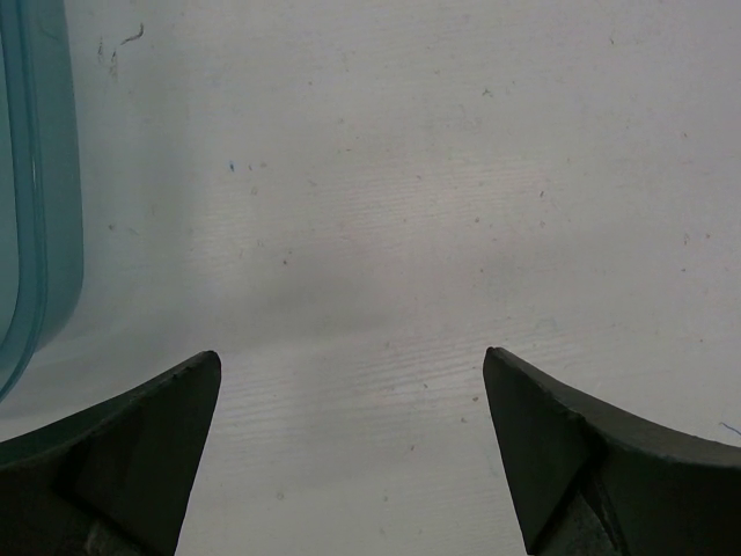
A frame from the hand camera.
Compared with the fingertips, the translucent teal tray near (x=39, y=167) sits off to the side by 12.7cm left.
Along where the gripper points, the separation between its tips and the translucent teal tray is 7.4cm.
